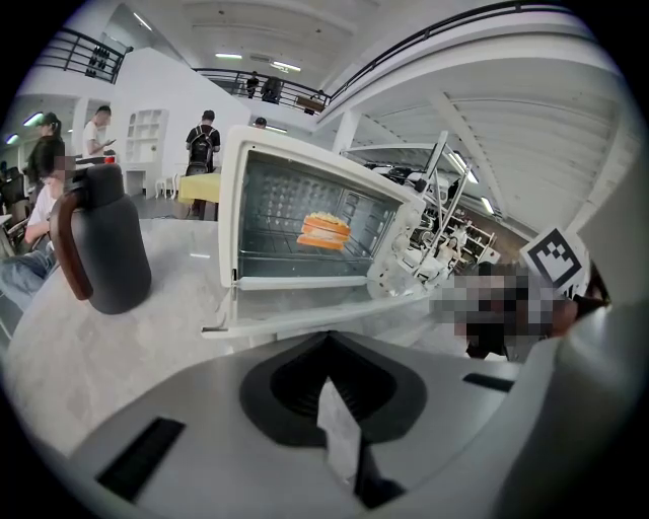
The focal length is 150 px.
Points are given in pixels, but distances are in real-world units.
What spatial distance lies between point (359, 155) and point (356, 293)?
2779mm

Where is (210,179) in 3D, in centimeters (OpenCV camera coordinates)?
(-107.6, -72.4, 113.8)

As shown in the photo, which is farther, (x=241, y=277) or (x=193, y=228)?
(x=193, y=228)

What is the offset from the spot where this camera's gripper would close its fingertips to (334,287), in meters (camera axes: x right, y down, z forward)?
(0.014, 0.022, 0.258)

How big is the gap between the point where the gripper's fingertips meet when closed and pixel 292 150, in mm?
208

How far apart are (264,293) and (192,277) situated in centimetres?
15.8

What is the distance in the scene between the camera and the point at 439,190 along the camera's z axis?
113.0cm

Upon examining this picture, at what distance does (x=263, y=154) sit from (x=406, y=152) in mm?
1841

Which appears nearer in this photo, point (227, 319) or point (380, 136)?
point (227, 319)

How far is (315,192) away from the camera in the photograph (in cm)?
46.7

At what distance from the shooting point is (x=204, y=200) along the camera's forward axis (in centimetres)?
114.3

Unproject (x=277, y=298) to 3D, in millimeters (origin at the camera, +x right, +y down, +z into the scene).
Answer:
(-95, 83, 288)

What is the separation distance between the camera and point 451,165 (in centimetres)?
110.1

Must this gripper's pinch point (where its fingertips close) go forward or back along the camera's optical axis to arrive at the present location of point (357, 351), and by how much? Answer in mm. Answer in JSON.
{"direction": "back", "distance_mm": 34}

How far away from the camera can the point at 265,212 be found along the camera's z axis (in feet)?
1.415

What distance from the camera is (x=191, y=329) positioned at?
17.1 centimetres

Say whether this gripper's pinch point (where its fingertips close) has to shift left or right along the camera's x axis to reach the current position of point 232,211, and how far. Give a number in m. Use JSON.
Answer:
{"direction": "left", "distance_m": 0.134}

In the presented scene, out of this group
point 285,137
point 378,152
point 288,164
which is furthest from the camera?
point 378,152

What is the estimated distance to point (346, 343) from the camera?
87 millimetres

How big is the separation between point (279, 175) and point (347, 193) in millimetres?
225

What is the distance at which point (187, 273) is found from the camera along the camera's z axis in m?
0.256

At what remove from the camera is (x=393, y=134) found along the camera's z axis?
9.758ft

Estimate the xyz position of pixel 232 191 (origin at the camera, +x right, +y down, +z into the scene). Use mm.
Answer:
(-119, -85, 169)

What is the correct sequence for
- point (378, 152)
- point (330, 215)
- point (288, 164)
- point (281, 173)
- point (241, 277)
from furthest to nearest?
point (378, 152), point (281, 173), point (330, 215), point (241, 277), point (288, 164)

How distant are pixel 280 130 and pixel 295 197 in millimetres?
5201

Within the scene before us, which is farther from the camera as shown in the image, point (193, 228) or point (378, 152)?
point (378, 152)

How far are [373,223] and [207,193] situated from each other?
1.480 metres
